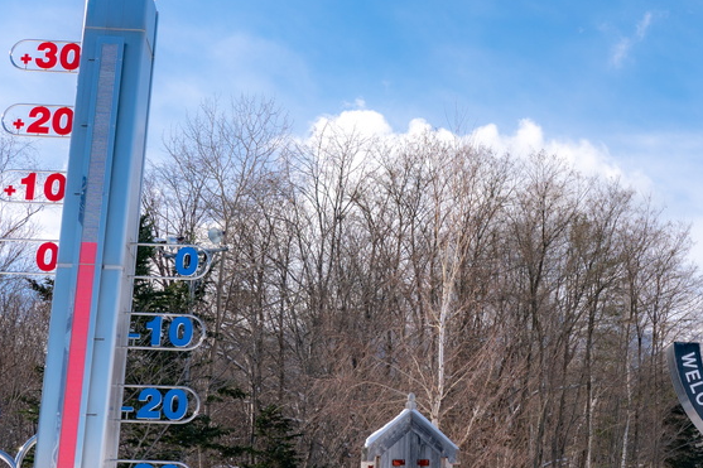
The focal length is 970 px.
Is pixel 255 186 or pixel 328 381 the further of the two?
pixel 255 186

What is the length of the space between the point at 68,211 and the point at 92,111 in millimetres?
1062

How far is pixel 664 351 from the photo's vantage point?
104 ft

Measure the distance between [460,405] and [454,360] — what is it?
127 cm

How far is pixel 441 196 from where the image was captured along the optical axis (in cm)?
2206

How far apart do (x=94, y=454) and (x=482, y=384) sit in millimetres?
13105

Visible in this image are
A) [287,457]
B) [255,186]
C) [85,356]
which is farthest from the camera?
[255,186]

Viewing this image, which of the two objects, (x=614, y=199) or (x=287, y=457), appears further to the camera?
(x=614, y=199)

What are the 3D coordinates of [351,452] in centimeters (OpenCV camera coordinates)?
(3, 562, 2505)

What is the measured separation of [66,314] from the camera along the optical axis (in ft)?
32.4

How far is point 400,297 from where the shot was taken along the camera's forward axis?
83.3 feet

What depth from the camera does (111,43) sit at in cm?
1052

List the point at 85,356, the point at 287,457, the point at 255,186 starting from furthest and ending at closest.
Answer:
the point at 255,186, the point at 287,457, the point at 85,356

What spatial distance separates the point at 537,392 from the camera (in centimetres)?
2733

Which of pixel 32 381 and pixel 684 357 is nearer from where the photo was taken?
pixel 684 357

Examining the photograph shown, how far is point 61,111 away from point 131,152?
891 millimetres

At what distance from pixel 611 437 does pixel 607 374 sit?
20.2ft

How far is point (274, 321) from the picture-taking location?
88.5 ft

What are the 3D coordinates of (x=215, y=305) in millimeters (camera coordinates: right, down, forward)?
(-3356, 1814, 24777)

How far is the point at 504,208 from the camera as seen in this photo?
27621mm

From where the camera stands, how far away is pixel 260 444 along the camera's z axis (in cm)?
2301

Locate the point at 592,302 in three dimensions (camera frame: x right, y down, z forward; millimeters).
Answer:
(7654, 2170, 30227)

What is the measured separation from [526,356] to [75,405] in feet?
63.1
